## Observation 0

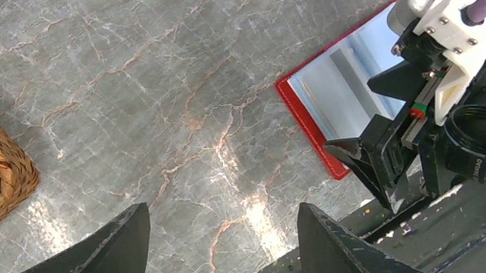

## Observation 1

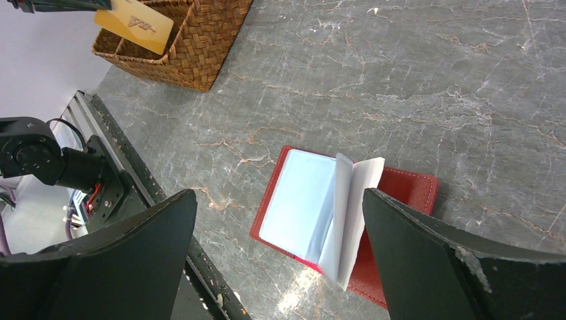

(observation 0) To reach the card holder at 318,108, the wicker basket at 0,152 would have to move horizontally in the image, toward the right.
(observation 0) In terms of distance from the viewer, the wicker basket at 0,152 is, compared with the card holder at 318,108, closer.
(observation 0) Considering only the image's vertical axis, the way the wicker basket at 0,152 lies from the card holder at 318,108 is down.
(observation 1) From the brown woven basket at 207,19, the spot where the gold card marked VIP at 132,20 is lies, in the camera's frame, 0.10 metres left, 0.00 metres down and 0.01 metres back.
